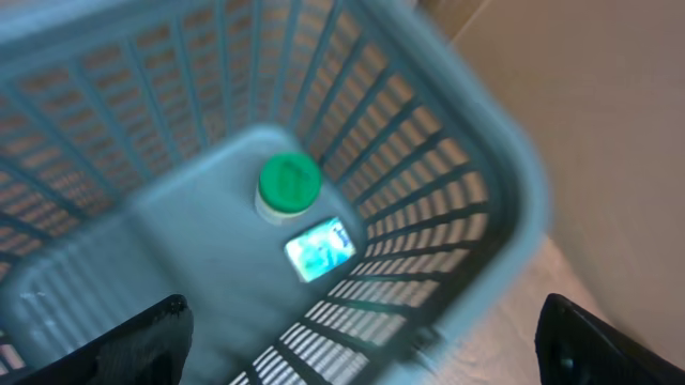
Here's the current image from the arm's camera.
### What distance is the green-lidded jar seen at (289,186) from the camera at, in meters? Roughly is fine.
0.38 meters.

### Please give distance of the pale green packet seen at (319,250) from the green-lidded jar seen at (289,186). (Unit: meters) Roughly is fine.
0.09 meters.

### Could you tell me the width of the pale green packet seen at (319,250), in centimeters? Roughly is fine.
8 centimeters.

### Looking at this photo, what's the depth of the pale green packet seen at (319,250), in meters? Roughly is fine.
0.42 meters.

